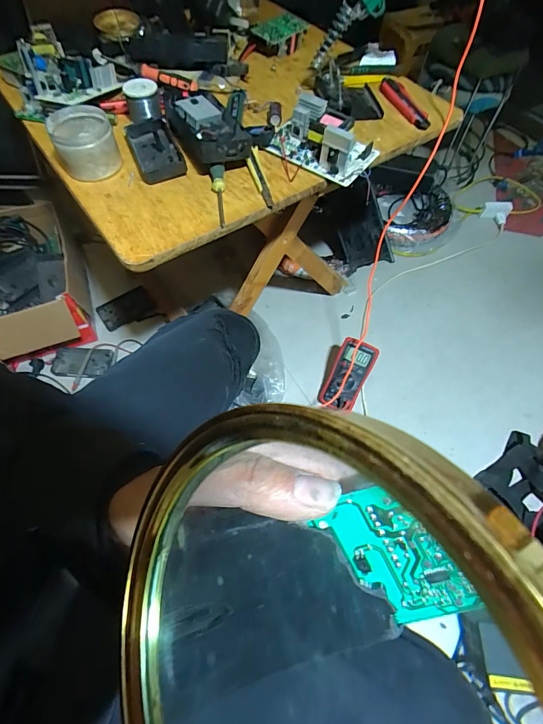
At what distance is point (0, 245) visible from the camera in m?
0.991

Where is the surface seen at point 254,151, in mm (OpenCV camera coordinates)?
(-27, -327, 565)

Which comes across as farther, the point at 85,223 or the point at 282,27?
the point at 85,223

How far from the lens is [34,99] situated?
1.897 feet

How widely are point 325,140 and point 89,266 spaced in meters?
0.955

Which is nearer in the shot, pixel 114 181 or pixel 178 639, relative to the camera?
pixel 178 639

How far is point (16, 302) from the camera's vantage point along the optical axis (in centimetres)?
93.1

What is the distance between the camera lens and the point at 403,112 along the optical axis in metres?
0.634

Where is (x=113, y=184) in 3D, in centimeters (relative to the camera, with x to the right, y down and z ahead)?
(-22.9, -25.6, 52.6)

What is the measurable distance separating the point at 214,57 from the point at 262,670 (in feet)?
2.694

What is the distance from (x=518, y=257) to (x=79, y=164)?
1.316 m

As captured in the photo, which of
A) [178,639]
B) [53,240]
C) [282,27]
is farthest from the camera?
[53,240]

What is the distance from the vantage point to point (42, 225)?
39.99 inches

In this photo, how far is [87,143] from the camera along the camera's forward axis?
19.22 inches

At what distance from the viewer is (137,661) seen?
8.1cm

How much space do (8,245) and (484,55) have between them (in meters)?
1.449

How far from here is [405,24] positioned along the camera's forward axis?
125.0 centimetres

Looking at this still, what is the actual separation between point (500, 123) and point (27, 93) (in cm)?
177.9

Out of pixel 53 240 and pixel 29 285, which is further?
pixel 53 240

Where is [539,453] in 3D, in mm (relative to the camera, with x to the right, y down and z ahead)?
(622, 213, 845)

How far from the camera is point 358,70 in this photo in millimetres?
686

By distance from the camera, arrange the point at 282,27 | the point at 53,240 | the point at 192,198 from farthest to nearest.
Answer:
1. the point at 53,240
2. the point at 282,27
3. the point at 192,198

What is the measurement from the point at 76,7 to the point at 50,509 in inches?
53.84
